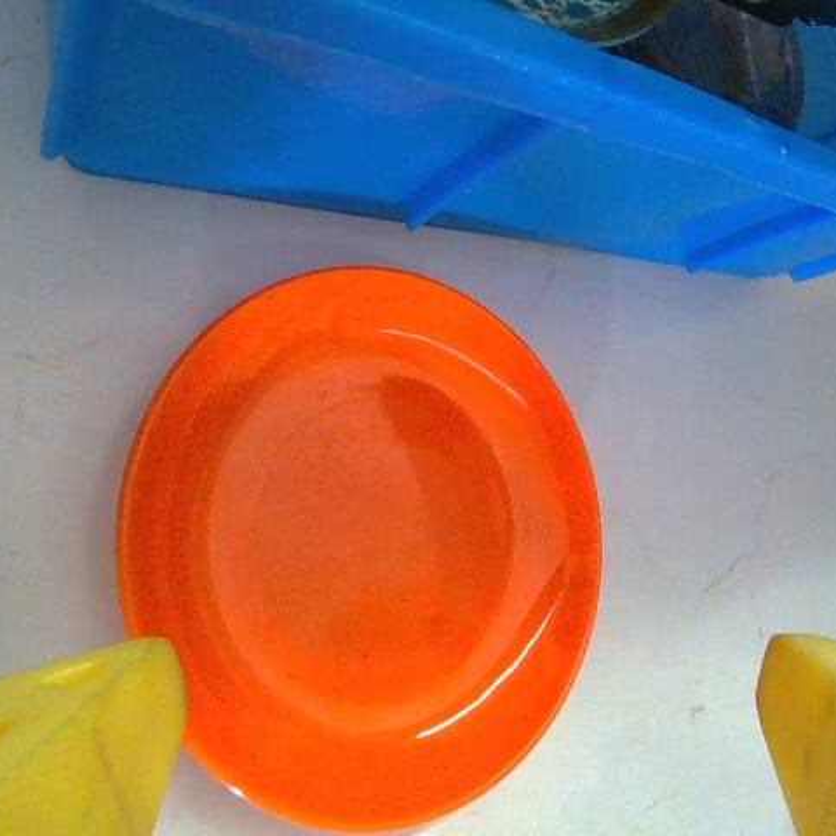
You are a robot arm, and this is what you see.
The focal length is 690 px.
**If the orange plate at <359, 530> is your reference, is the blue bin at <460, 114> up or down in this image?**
up

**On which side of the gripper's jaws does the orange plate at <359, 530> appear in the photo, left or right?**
left

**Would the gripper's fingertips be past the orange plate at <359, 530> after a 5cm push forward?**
No

